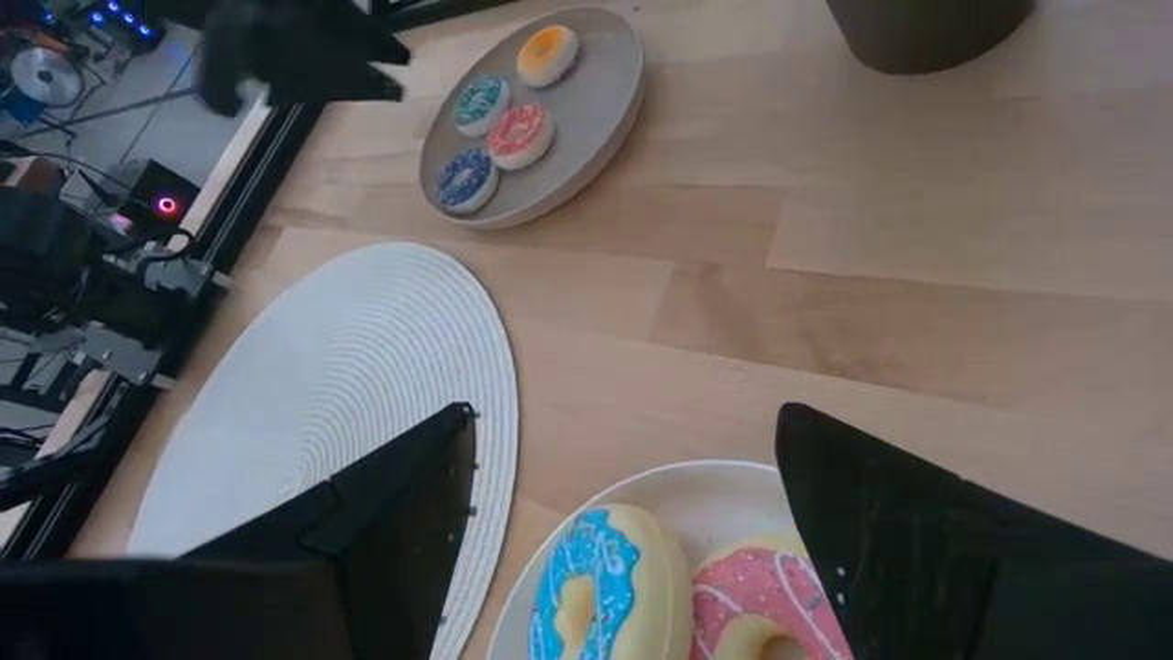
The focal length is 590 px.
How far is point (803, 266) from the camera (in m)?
0.28
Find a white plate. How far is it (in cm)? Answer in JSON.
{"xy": [715, 497], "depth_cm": 23.8}
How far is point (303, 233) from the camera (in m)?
0.54
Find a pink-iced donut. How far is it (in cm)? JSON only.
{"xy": [759, 598], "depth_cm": 19.9}
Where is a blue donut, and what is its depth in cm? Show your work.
Position in the image: (462, 176)
Edge pixels: (438, 199), (488, 154)
Apparent span = √((488 - 438)² + (199 - 154)²) = 67 px
Actual span ≈ 4.9 cm
Distance = focal length · actual span / apparent span = 590 · 4.9 / 67 = 43.1 cm
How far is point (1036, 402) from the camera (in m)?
0.21
